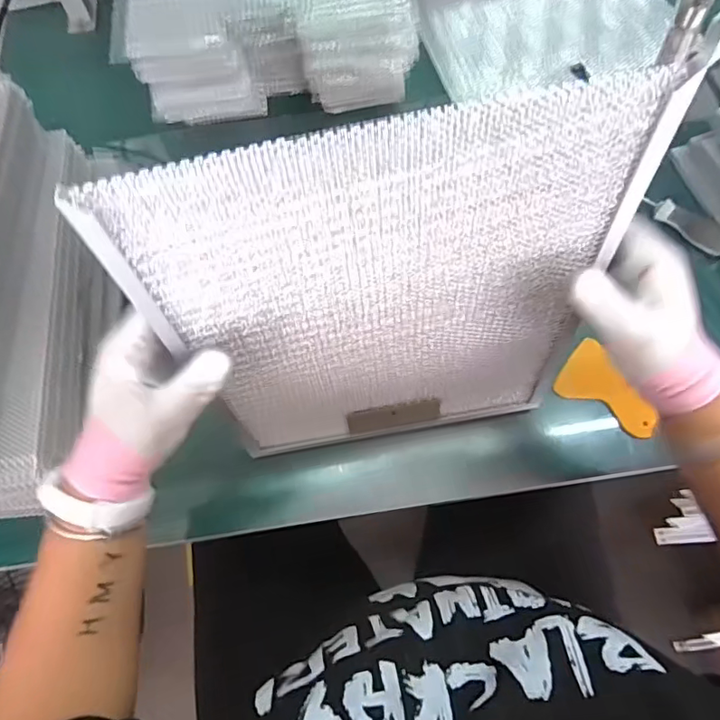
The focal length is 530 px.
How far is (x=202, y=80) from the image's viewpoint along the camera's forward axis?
53.2cm

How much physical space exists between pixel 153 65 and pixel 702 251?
61.2cm

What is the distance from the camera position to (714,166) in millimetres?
570

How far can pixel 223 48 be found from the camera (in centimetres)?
51.4

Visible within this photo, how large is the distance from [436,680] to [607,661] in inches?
3.49

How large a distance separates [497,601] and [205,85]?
53.6 centimetres

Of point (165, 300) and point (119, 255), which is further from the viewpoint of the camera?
point (165, 300)

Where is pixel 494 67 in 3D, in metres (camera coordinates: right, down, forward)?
(0.167, -0.366, 0.659)

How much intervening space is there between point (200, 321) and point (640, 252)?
26.8 centimetres

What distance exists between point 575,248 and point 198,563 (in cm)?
60.3

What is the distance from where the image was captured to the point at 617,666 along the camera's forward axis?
0.28 meters

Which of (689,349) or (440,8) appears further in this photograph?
(440,8)

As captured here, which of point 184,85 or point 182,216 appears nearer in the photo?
point 182,216

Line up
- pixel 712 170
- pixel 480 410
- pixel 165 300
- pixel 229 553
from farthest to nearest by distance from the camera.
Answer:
pixel 229 553, pixel 712 170, pixel 480 410, pixel 165 300

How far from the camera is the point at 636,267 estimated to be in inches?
12.81

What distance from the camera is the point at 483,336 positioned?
15.55 inches

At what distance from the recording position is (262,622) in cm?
69.1

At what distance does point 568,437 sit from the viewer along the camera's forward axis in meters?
0.54

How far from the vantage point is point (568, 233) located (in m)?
0.31

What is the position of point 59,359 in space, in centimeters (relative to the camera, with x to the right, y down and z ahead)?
(-25.5, -0.1, 44.3)

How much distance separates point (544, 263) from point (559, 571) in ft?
1.62

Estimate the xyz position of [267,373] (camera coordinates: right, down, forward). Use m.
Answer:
(-0.068, 0.009, 0.385)

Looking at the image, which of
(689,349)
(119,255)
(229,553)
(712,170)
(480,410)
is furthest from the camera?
(229,553)
